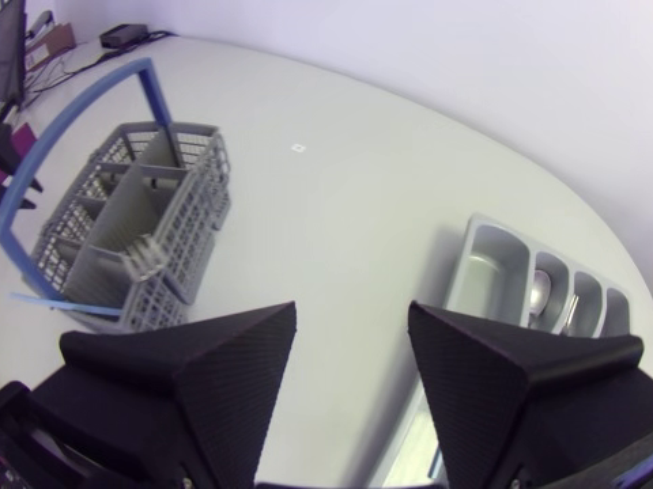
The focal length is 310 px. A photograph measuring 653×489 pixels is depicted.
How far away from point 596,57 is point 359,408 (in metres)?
0.62

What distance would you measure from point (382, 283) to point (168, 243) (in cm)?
22.5

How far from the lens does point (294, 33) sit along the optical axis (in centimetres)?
59.4

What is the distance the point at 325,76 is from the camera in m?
0.59

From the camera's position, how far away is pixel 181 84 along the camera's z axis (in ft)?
1.86

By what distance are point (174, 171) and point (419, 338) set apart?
0.27m

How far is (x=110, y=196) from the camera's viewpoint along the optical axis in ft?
0.77

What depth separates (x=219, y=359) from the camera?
0.210 ft

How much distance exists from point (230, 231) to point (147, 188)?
4.56 inches

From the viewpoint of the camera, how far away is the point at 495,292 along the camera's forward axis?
332 mm

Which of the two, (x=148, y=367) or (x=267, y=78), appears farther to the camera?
(x=267, y=78)

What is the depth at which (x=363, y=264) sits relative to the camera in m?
0.35

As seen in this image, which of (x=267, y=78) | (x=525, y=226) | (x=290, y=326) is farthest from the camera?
(x=267, y=78)

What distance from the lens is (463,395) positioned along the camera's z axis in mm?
71

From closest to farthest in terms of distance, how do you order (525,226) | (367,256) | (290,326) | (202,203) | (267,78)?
(290,326) → (202,203) → (367,256) → (525,226) → (267,78)

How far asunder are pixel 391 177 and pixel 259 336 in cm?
38.2

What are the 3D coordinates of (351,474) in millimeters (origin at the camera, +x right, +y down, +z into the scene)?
(17, 212, 226)

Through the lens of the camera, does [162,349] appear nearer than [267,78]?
Yes

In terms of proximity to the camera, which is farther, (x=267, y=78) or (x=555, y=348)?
(x=267, y=78)

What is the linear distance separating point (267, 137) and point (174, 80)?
0.35 meters

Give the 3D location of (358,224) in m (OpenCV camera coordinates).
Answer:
(0.039, -0.024, 0.381)

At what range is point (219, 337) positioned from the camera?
7.0cm

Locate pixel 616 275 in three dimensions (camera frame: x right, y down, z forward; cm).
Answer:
(49.1, 6.2, 35.2)
